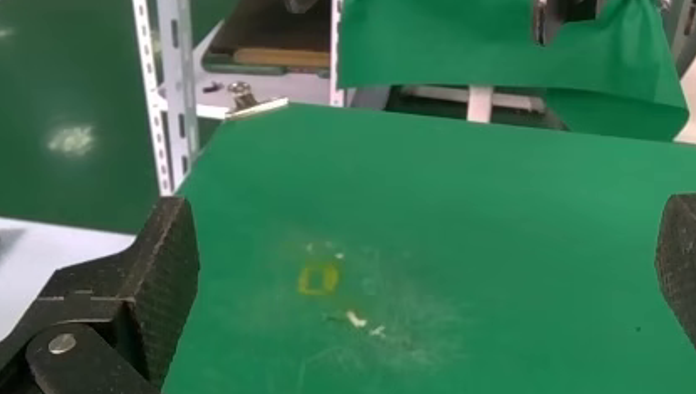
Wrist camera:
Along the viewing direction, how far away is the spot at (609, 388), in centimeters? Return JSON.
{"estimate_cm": 52.5}
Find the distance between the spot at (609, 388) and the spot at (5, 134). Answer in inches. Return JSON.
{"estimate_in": 88.8}
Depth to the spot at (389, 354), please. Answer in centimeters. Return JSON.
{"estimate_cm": 54.2}
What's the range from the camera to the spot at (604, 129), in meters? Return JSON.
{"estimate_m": 1.415}
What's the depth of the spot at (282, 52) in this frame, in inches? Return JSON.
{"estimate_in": 79.8}
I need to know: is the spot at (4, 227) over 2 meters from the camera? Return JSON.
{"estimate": false}
